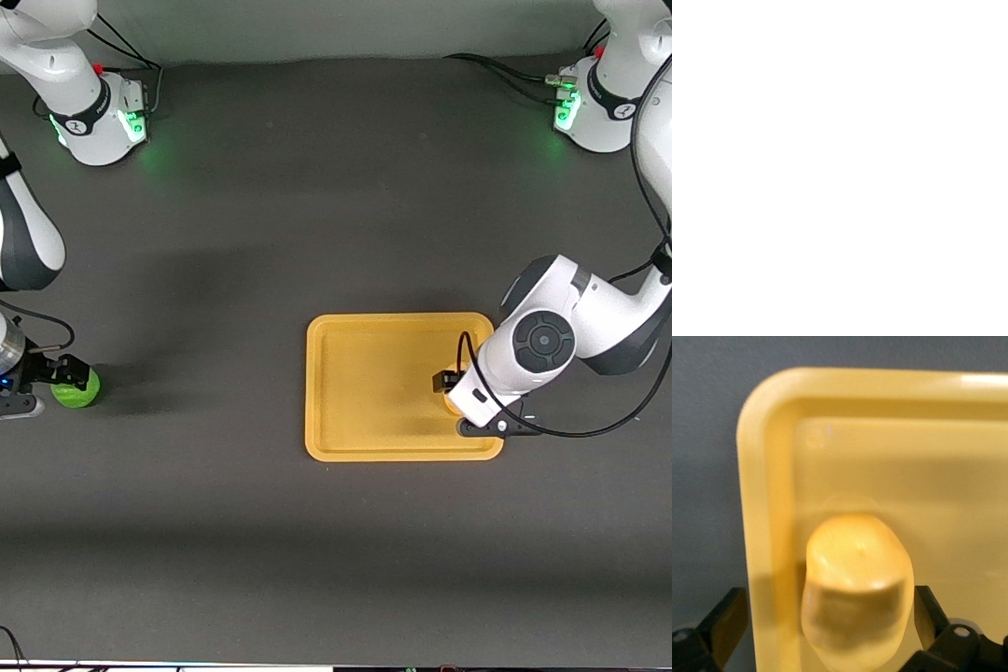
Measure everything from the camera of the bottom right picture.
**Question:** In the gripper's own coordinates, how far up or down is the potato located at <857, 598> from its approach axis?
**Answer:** Up 0.5 centimeters.

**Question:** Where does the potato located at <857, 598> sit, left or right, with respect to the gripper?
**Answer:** Right.

